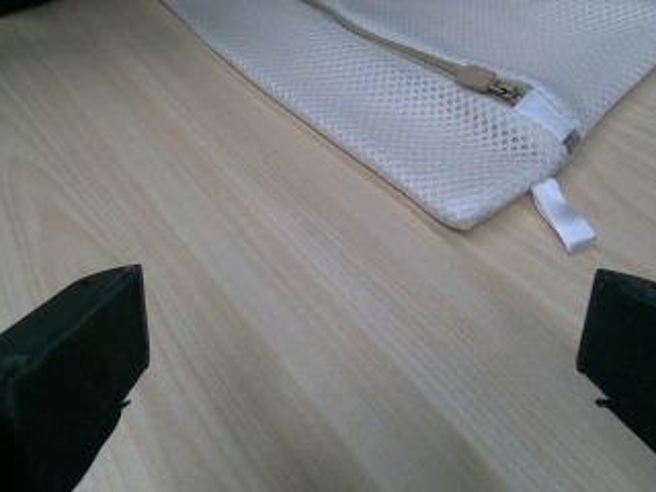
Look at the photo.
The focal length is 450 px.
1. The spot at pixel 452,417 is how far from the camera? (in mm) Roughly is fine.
131 millimeters
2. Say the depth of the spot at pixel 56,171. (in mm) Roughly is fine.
196 millimeters
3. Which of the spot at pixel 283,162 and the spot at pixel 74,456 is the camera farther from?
the spot at pixel 283,162
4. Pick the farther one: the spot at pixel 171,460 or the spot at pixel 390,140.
the spot at pixel 390,140
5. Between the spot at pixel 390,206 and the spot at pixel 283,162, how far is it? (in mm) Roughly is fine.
51 millimeters
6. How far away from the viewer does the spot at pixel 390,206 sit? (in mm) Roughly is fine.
179 millimeters
